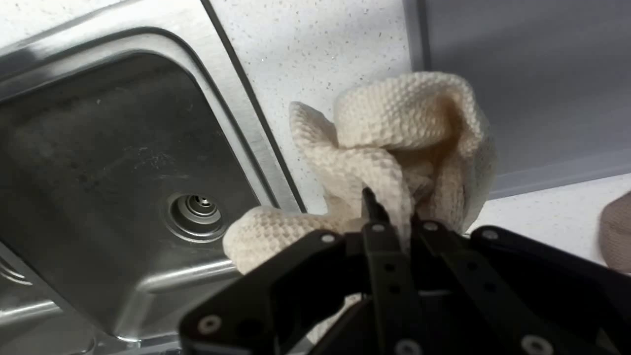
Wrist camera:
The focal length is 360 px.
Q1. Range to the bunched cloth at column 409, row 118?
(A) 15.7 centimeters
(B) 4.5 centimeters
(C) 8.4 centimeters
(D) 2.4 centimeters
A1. (A)

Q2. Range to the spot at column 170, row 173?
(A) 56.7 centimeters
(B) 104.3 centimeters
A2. (A)

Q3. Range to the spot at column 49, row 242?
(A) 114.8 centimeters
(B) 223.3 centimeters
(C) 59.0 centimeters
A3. (C)

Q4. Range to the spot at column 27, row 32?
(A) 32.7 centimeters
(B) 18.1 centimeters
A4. (A)

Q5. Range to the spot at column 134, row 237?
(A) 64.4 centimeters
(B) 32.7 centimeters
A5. (A)

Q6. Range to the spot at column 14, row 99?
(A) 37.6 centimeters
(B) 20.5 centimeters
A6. (A)

